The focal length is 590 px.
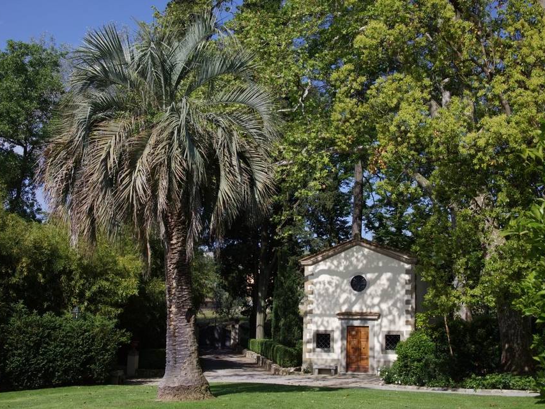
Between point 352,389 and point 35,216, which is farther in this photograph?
point 35,216

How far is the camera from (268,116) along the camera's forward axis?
13.8 metres

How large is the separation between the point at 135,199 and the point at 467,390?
13.5 metres

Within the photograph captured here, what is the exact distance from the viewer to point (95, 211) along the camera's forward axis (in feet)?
42.2

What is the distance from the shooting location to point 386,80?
19003 mm

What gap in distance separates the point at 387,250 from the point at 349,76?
403 inches

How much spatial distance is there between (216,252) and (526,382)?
1143cm

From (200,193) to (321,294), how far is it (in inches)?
622

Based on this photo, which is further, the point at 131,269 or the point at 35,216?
the point at 35,216

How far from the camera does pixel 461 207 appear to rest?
61.3ft

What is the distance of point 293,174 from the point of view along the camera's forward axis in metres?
20.9

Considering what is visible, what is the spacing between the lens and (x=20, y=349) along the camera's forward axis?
18943 mm

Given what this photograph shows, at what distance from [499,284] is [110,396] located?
10.7m

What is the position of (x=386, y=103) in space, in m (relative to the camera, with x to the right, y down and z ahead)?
(3.54, -3.15, 18.53)

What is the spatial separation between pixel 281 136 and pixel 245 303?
3303 cm

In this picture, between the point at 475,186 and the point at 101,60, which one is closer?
the point at 101,60

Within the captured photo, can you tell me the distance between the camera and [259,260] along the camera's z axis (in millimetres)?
39400

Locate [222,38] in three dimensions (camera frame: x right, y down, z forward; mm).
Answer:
(-1197, -3946, 14076)

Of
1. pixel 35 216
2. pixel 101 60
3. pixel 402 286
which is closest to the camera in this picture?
pixel 101 60

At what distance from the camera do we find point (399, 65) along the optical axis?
70.5ft

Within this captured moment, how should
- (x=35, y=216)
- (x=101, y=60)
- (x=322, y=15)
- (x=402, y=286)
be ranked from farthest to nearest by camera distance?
(x=35, y=216) > (x=402, y=286) > (x=322, y=15) > (x=101, y=60)

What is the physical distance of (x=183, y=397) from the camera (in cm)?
1289

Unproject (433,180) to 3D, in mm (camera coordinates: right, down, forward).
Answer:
(5042, -750, 18656)
